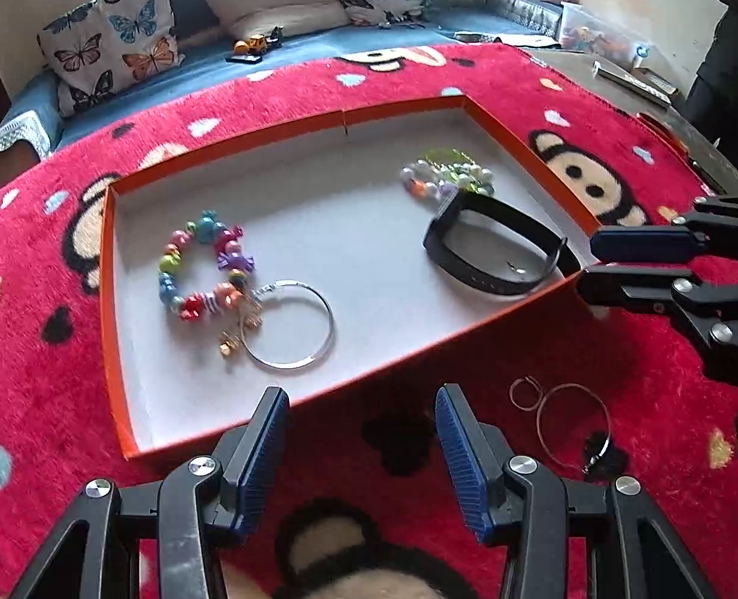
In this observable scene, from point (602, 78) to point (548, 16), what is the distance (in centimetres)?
149.4

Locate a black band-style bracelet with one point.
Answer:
[492,252]

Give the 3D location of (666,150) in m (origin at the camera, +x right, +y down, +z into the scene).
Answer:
(0.367, -0.181, 0.319)

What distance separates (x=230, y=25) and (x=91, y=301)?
161.0 centimetres

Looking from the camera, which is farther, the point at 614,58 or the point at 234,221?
the point at 614,58

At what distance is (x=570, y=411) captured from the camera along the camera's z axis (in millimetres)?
175

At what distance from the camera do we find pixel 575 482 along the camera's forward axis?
74 millimetres

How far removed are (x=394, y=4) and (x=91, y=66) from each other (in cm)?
137.4

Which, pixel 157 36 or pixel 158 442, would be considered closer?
pixel 158 442

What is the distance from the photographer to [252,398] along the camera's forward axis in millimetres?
171

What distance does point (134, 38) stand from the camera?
0.967m

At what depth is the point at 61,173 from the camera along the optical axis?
268 millimetres

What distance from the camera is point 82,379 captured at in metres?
0.166

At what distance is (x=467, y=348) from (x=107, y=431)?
202mm

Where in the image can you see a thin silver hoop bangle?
[289,325]

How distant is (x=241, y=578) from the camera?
4.88 inches

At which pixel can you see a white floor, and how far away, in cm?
(117,301), 17.8 cm

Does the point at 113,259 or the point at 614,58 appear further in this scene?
the point at 614,58

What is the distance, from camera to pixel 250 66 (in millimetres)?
1071

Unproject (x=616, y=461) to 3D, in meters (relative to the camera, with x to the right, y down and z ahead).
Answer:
(0.136, 0.089, 0.157)
